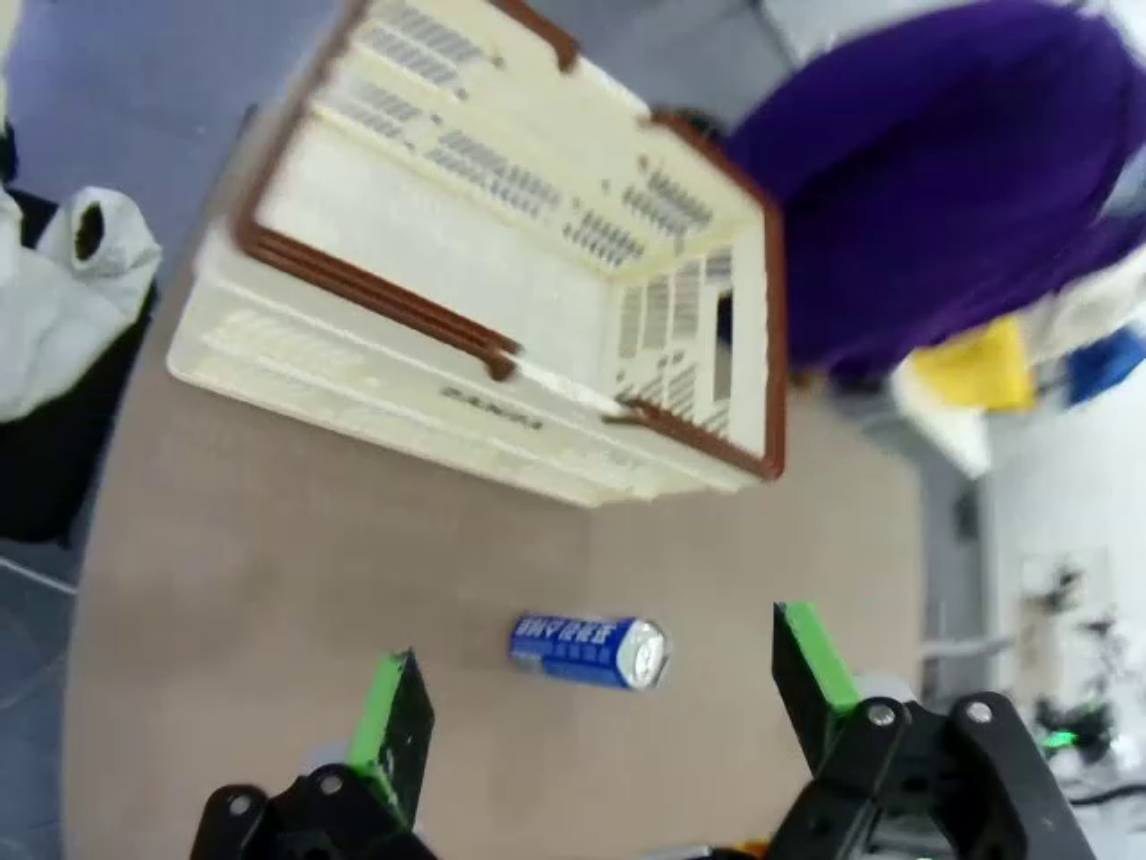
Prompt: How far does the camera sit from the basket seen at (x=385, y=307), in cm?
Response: 26.4 cm

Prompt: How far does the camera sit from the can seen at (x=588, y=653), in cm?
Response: 43.4 cm

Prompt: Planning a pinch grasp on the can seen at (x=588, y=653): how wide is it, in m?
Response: 0.047 m

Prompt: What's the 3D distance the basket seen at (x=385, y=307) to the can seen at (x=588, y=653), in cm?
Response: 27.6 cm

